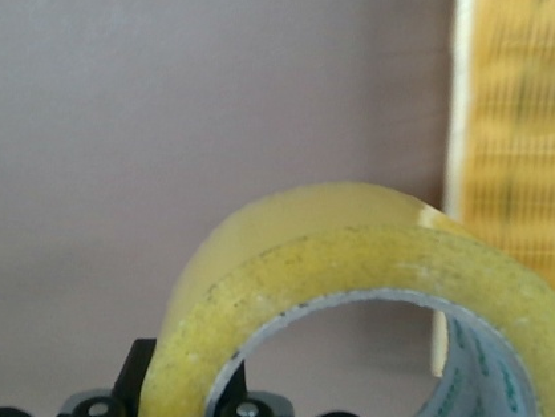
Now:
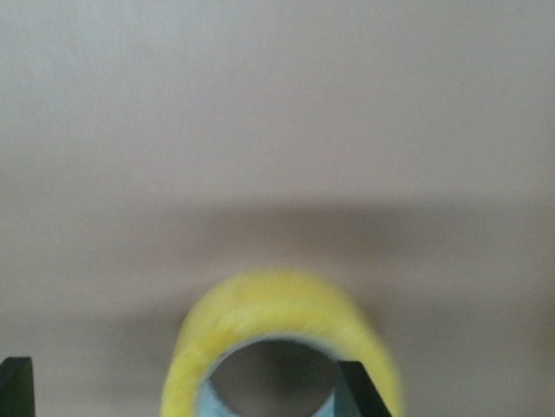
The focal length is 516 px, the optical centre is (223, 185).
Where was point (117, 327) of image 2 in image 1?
[56, 290]
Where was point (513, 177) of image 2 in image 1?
[310, 146]
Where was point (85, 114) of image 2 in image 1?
[9, 146]
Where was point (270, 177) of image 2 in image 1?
[140, 170]
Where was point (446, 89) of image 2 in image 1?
[250, 91]
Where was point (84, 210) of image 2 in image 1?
[20, 211]
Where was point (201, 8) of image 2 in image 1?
[72, 62]
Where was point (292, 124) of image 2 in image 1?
[148, 131]
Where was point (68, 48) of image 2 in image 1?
out of view
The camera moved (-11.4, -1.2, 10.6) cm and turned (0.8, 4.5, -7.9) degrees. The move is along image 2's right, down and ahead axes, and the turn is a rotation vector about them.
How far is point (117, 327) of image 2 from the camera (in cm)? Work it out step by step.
Match in image 1: (56, 290)
Lens distortion: small
Without the rotation = (56, 290) rotated by (-0.8, -4.5, 7.9) degrees = (-4, 273)
Parallax in x = -4 - 117 = -121 px
Pixels from centre = -4 - 223 = -227 px
Depth = (focal length * move right - pixels from centre * move ahead) / parallax = (516 * (-11.4) - (-227) * 10.6) / (-121) = (-5882.4 - (-2406.2)) / (-121) = -3476.2 / (-121) = 28.7 cm
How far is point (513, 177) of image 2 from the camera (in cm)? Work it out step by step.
Match in image 1: (310, 146)
Lens distortion: small
Without the rotation = (310, 146) rotated by (-0.8, -4.5, 7.9) degrees = (273, 163)
Parallax in x = 273 - 513 = -240 px
Pixels from centre = 273 - 223 = 50 px
Depth = (focal length * move right - pixels from centre * move ahead) / parallax = (516 * (-11.4) - 50 * 10.6) / (-240) = (-5882.4 - 530) / (-240) = -6412.4 / (-240) = 26.7 cm
